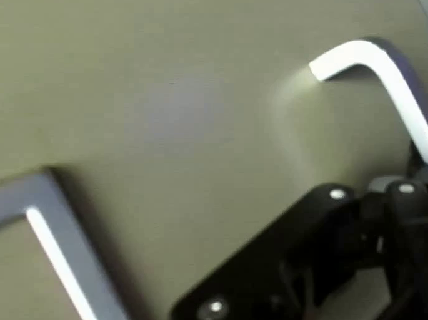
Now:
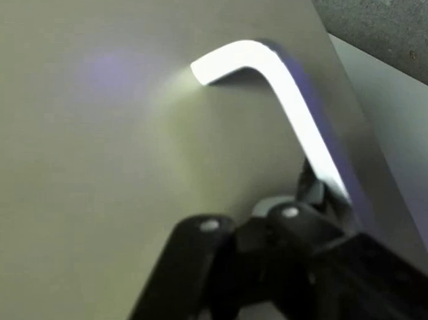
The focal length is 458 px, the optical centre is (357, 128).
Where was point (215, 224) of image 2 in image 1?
on the gripper
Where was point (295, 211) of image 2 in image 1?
on the gripper
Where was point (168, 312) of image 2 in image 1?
on the gripper
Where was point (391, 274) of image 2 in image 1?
on the gripper
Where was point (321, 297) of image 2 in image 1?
on the gripper
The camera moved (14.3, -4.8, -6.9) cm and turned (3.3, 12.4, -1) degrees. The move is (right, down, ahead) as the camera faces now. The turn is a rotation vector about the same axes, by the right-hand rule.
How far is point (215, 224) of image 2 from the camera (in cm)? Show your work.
Match in image 1: it moves with the camera, so can't triangulate
Depth ~ 10.9 cm
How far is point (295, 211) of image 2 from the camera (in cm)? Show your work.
Match in image 1: it moves with the camera, so can't triangulate
Depth ~ 11.6 cm
